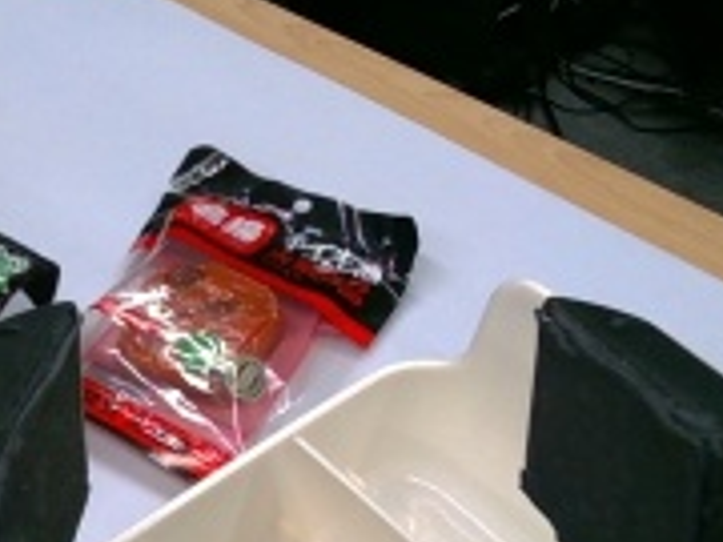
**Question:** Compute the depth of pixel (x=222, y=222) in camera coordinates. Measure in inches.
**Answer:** 14.9

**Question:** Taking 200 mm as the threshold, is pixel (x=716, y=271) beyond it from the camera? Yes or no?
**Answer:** Yes

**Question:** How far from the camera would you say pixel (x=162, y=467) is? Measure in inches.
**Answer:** 11.5

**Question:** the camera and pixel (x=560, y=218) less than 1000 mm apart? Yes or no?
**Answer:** Yes

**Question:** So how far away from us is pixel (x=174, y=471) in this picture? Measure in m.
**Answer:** 0.282

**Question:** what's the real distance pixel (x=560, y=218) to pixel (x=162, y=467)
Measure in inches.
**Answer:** 8.9

